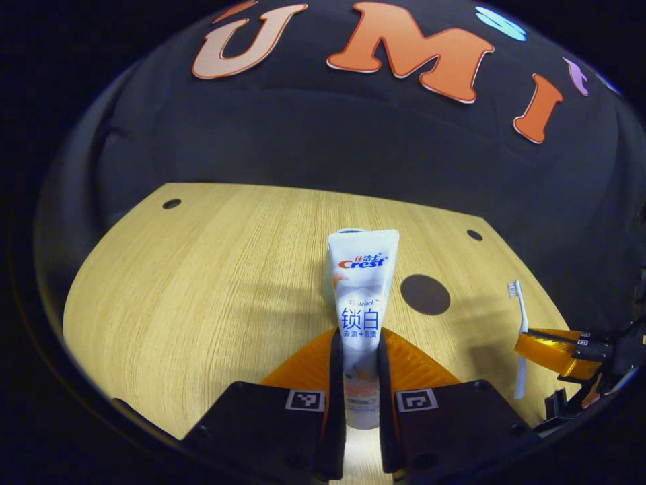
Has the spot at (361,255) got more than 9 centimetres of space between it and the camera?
yes

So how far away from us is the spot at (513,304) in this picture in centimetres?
Somewhere near 28.7 centimetres.

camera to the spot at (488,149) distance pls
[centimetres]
Roughly 42.6 centimetres.

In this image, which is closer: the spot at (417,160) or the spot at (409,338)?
The spot at (409,338) is nearer the lens.

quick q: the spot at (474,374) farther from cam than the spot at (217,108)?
no

